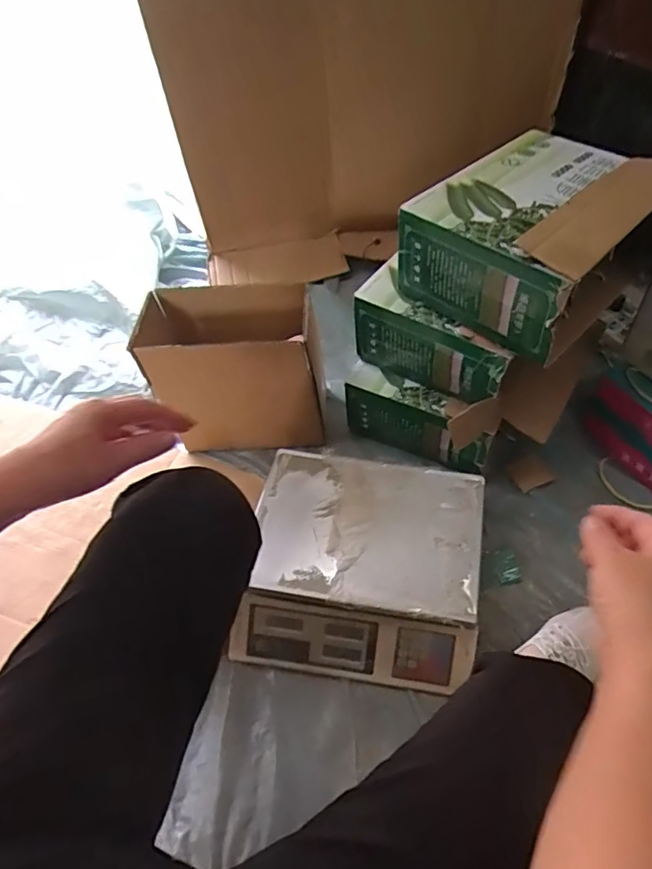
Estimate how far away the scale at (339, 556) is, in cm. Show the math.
Edges: (240, 605), (477, 642)
Physical size ≈ 35.1 cm
Size in pixels = √((477 − 240)² + (642 − 605)²) = 240 px
Focal length ≈ 530 px
Depth = focal length × physical size ÷ size in pixels = 530 × 35.1 ÷ 240 = 77.5 cm
